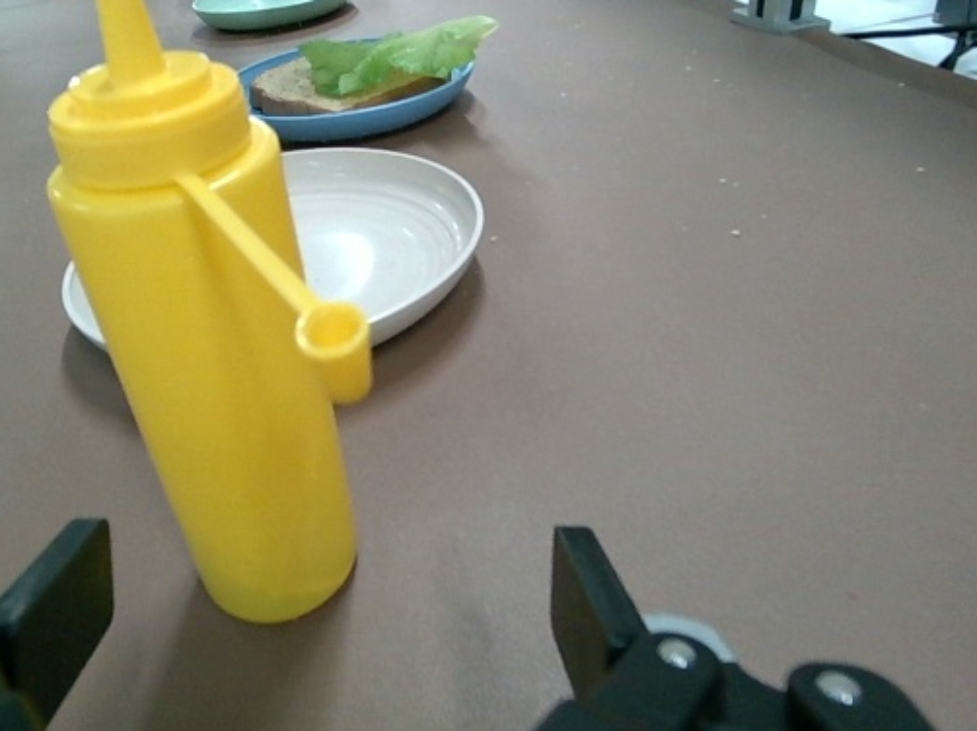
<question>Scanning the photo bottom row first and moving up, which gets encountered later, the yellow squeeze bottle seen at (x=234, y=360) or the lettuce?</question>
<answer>the lettuce</answer>
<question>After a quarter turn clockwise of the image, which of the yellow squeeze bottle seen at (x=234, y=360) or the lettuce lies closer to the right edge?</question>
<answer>the lettuce</answer>
